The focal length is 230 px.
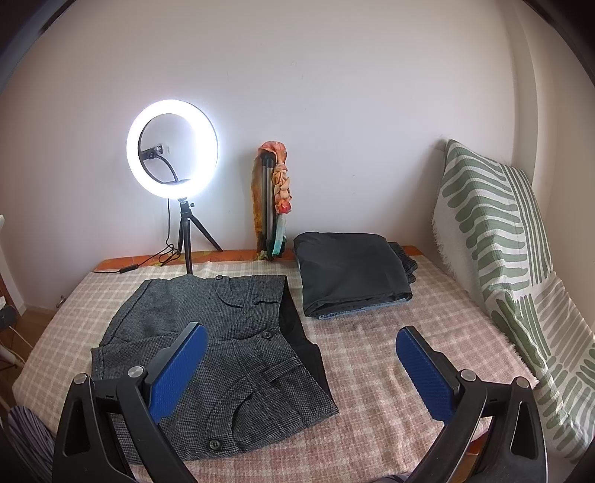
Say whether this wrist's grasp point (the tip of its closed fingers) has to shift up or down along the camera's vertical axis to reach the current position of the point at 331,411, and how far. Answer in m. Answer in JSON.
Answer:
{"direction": "down", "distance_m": 0.169}

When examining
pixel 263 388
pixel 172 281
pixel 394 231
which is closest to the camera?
pixel 263 388

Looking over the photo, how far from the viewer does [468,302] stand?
1.615 ft

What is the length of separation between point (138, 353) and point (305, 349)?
288 millimetres

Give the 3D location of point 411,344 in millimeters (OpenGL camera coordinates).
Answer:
(51, -40, -90)

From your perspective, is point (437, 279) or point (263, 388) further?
point (437, 279)

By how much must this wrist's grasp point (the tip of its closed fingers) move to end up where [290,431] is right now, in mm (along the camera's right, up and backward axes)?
(-13, -184, -99)

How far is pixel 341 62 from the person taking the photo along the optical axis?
456mm

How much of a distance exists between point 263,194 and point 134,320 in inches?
17.40

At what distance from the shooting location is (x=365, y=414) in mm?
271

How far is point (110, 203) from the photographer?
54.8cm

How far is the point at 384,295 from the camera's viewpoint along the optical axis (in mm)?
421

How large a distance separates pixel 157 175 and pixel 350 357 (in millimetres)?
633

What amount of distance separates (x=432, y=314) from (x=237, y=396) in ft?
1.46

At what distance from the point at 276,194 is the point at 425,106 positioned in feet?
1.87

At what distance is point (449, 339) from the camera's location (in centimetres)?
38.9

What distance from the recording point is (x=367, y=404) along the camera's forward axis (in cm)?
28.4

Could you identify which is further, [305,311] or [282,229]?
[282,229]

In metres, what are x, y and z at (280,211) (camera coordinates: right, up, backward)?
(-0.050, 0.113, -0.560)

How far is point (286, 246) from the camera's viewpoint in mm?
722

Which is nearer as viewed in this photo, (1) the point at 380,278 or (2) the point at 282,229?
(1) the point at 380,278

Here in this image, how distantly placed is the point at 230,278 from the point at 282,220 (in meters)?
0.20

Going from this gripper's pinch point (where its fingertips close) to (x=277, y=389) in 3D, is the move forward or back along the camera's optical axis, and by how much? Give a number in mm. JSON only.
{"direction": "forward", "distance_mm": 154}

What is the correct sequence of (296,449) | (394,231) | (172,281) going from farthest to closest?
(394,231), (172,281), (296,449)

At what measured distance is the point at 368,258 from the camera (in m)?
0.52

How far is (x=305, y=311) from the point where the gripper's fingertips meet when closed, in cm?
31.4

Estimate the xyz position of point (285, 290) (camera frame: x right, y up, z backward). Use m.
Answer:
(-0.035, -0.075, -0.517)
